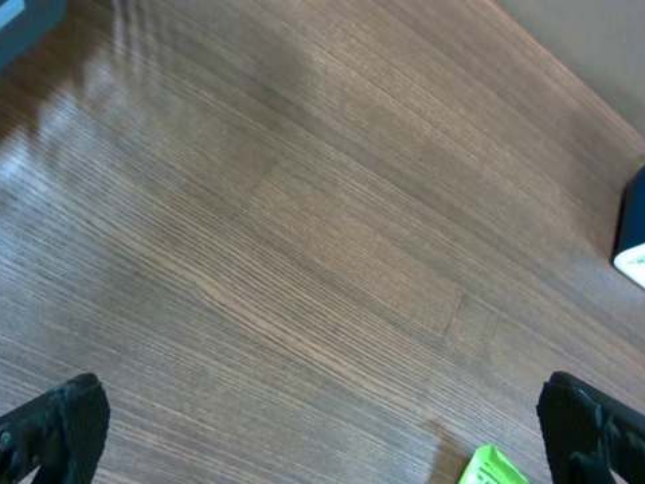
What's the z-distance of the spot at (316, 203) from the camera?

Maybe 288 mm.

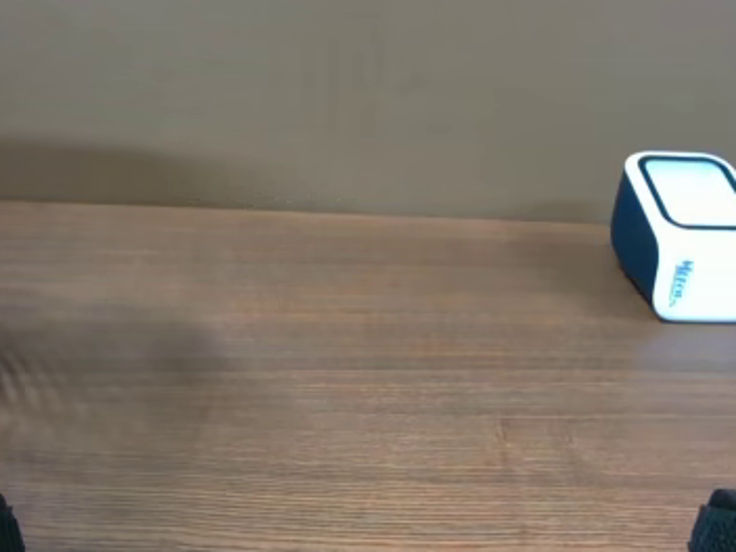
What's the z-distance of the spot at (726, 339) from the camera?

Maybe 466 mm.

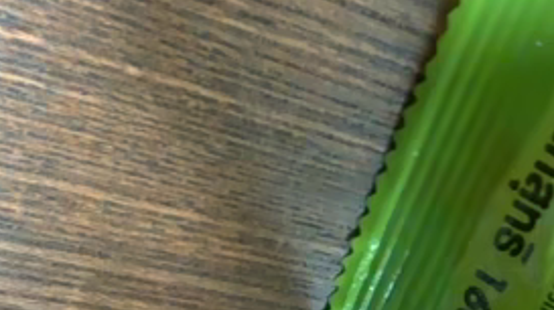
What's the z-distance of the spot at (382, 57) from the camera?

Maybe 78 mm.

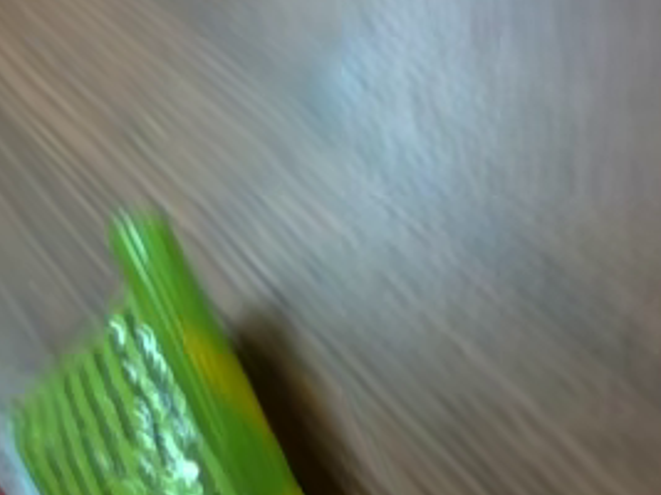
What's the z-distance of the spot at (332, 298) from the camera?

Maybe 161 mm.

